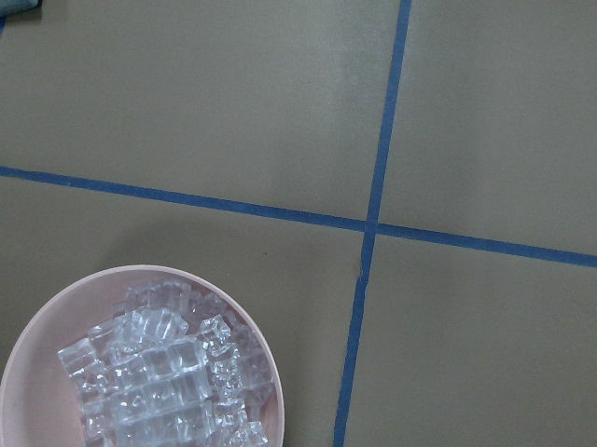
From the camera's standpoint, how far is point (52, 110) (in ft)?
1.40

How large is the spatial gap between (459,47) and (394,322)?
0.26 m

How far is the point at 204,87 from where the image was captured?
0.41 meters

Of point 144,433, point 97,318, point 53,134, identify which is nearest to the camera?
point 144,433

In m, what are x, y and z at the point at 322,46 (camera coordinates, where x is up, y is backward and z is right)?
(0.167, -0.408, 0.021)

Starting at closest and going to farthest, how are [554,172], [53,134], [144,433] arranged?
[144,433] < [554,172] < [53,134]

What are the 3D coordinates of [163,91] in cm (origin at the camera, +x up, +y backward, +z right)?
(12.7, -41.9, -13.2)

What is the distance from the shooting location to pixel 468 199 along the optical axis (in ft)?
1.25

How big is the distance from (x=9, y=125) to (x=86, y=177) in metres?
0.10

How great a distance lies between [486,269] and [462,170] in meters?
0.09

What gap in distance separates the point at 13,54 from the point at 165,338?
0.34m

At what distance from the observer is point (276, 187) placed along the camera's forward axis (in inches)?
15.69

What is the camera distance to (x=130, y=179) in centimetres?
41.3

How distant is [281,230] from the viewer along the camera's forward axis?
394 mm

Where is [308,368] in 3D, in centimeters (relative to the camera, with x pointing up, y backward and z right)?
(-12.9, -37.9, 0.8)

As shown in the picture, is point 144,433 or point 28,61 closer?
point 144,433

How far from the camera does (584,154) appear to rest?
1.236ft

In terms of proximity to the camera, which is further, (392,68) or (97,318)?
(392,68)

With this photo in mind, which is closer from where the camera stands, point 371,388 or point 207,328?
point 207,328

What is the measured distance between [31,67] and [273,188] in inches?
11.03

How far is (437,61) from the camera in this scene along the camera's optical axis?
39.7 centimetres

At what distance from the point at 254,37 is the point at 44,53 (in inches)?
8.49

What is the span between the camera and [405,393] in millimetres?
370
